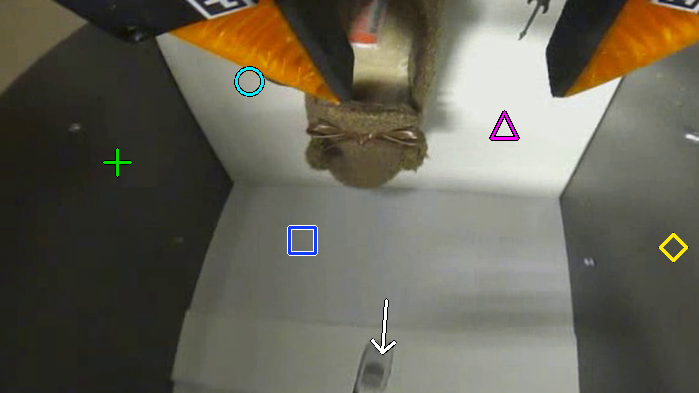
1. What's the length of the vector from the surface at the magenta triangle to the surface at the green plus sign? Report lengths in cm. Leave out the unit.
28.8
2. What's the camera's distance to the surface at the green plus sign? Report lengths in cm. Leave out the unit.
25.6
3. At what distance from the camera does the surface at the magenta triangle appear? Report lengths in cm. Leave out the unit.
30.1
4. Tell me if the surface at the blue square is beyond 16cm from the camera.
yes
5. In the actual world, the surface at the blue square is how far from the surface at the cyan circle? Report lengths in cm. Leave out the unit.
16.7
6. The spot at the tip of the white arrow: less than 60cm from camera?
yes
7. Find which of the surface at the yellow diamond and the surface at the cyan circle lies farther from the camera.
surface at the cyan circle
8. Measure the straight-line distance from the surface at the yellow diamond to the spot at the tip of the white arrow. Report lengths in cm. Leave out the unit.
22.4
